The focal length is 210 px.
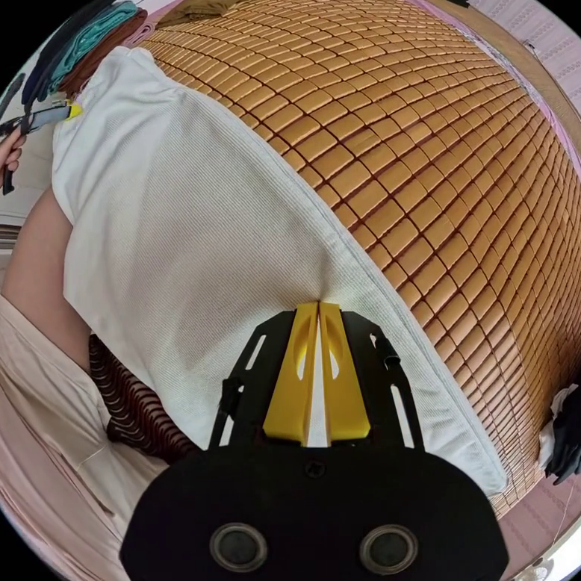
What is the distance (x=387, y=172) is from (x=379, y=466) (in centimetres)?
21.2

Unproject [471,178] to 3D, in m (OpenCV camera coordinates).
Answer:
(0.198, -0.133, 0.160)

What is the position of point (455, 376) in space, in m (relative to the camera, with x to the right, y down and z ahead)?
(0.172, 0.090, 0.164)

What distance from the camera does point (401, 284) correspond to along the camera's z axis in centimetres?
16.8

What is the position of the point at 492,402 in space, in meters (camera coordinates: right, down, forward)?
(0.256, 0.140, 0.160)

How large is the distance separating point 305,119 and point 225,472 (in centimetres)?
25.1

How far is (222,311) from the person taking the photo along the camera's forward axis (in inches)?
6.42

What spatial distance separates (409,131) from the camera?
16.3 centimetres

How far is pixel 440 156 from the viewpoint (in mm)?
162

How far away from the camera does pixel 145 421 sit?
8.83 inches

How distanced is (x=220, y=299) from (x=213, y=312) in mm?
13

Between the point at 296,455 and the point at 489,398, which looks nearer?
the point at 296,455

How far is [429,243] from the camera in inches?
6.50

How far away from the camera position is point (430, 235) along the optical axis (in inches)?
6.47

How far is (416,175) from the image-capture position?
0.539ft

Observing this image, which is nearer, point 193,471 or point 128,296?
point 193,471

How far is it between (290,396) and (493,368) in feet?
0.858

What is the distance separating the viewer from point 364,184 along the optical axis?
0.168 metres

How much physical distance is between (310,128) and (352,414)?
0.736 ft

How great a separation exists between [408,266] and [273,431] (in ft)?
0.561

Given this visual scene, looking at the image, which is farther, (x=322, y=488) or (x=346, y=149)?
(x=346, y=149)
